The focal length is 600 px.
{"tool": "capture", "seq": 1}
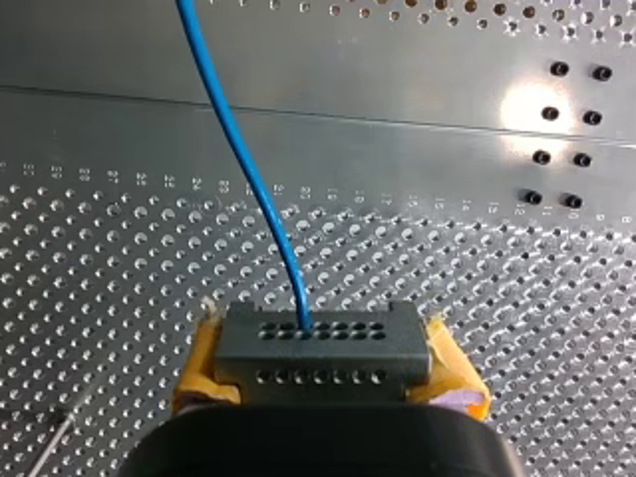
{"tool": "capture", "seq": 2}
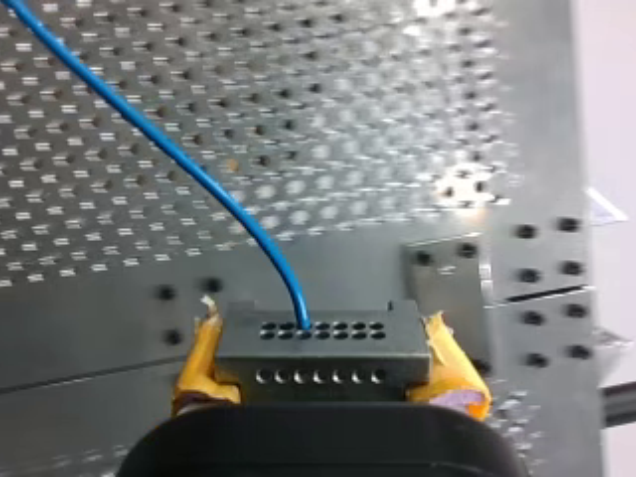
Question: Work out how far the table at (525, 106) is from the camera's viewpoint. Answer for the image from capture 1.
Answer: 42.5 cm.

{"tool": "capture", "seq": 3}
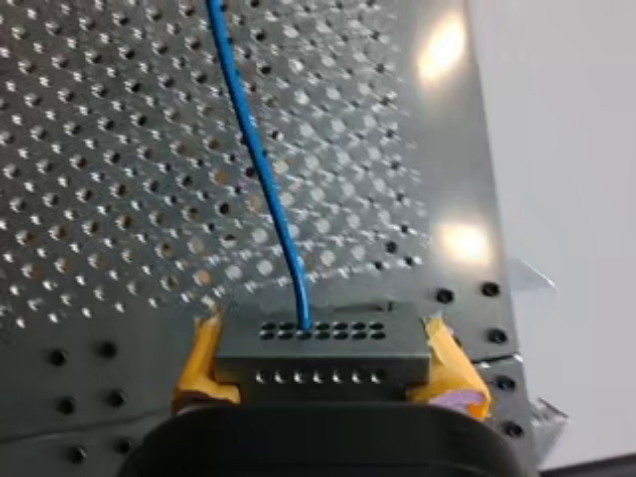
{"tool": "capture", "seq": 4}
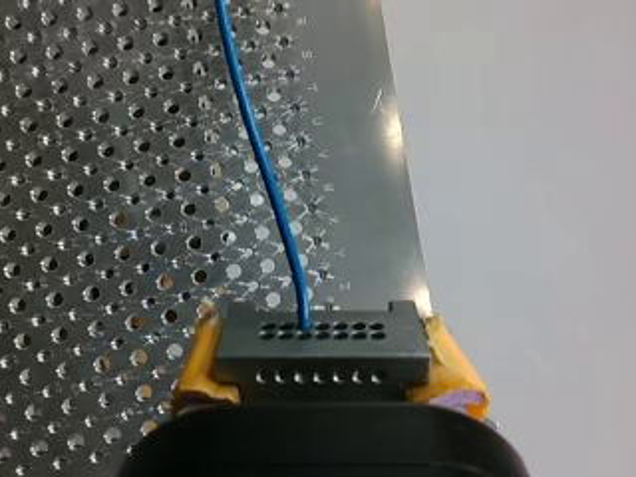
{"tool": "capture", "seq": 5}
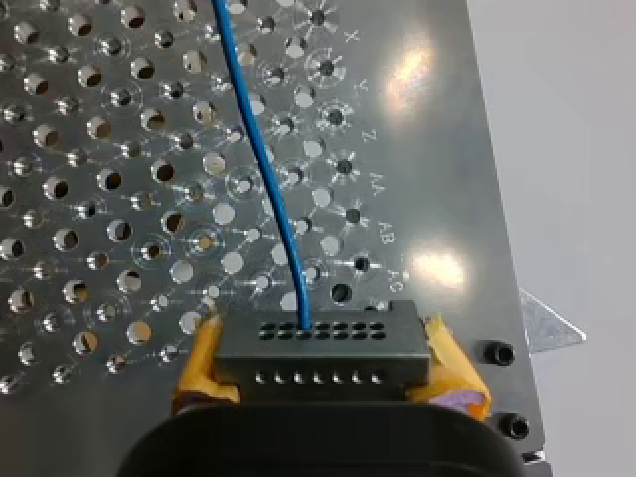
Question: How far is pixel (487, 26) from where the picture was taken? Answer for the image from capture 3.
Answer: 39.4 cm.

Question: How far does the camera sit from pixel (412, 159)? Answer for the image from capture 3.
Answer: 37.6 cm.

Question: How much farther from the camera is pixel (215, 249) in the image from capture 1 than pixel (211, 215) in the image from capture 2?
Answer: 6.5 cm.

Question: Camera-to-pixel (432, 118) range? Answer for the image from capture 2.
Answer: 39.0 cm.

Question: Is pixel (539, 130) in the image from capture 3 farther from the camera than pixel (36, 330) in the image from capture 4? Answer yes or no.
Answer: Yes.

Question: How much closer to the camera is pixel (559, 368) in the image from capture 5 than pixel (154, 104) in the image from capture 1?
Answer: 15.6 cm.

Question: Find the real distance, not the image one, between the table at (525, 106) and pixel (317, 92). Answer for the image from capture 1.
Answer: 14.7 cm.

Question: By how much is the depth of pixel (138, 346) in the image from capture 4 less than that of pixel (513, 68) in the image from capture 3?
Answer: 6.2 cm.

